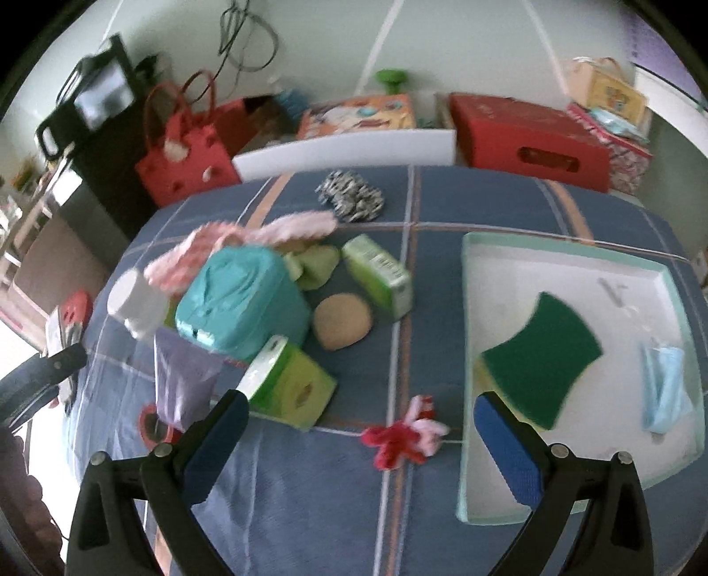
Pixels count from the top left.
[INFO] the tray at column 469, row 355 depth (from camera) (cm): 17.1
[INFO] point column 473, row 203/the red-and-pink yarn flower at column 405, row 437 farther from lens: point column 473, row 203
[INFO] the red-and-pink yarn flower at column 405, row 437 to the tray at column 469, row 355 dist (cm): 6.9
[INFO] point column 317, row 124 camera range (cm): 45.4
